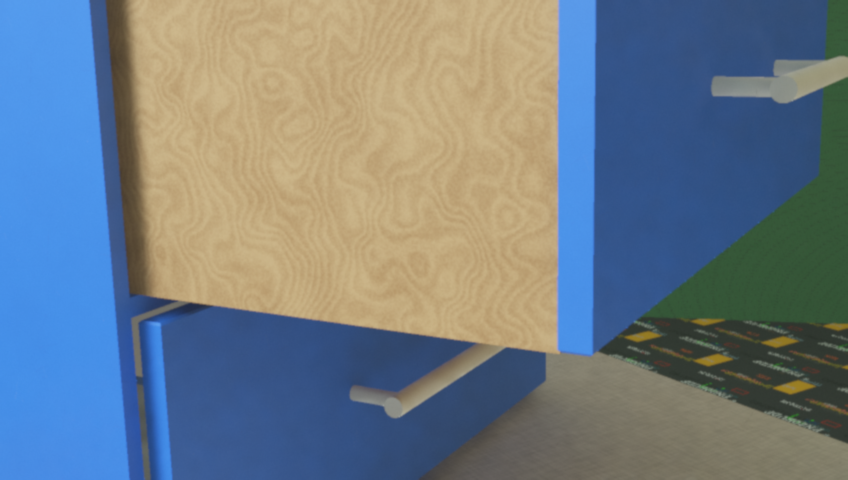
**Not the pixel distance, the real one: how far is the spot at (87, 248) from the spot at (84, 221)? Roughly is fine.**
1 centimetre

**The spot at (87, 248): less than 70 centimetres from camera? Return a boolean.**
True

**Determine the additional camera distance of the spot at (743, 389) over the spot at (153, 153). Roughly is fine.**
260 centimetres

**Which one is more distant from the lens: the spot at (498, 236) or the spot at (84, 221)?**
The spot at (84, 221)

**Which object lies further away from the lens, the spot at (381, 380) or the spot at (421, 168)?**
The spot at (381, 380)

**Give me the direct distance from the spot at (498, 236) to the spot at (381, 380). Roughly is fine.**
26 centimetres

